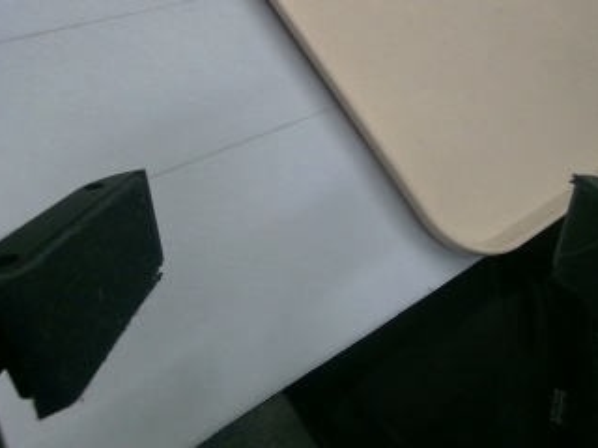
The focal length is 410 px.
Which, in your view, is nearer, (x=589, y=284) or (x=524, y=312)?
(x=589, y=284)

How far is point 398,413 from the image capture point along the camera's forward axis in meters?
0.234

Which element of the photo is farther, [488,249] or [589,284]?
[488,249]

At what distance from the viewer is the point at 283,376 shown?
16.1cm

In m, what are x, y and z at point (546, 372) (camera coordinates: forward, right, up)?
(0.234, 0.150, -0.090)

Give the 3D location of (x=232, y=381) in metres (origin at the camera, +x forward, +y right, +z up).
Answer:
(0.157, -0.025, -0.060)

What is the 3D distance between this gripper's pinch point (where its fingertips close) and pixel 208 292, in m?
0.086

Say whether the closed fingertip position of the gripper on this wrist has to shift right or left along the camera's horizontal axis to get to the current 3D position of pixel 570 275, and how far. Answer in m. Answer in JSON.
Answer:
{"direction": "right", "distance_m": 0.042}

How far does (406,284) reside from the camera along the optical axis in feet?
0.603

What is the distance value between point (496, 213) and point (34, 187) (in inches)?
8.35

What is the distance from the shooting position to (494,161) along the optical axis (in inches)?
8.49

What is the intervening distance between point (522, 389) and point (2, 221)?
27.6 cm

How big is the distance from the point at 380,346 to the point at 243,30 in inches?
7.69

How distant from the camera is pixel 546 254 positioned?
258mm

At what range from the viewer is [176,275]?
6.68 inches

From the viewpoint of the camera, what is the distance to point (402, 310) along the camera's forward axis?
7.05 inches

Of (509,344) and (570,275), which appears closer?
(570,275)

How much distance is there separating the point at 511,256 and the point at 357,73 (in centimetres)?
15.4

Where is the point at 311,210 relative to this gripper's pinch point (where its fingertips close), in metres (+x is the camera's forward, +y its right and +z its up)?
(0.084, -0.007, 0.002)

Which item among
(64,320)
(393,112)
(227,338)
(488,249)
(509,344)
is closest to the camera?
(64,320)

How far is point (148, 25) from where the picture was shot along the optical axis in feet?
0.709

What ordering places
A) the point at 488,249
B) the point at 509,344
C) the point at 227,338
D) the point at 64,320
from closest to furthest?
the point at 64,320
the point at 227,338
the point at 488,249
the point at 509,344

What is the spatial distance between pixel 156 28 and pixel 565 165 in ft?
0.782

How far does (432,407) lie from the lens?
0.233 meters

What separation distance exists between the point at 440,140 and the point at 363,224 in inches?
2.68

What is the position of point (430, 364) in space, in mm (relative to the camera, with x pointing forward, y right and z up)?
(235, 78, -84)

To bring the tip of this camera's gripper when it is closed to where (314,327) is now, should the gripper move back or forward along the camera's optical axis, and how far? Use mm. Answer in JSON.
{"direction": "forward", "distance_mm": 63}
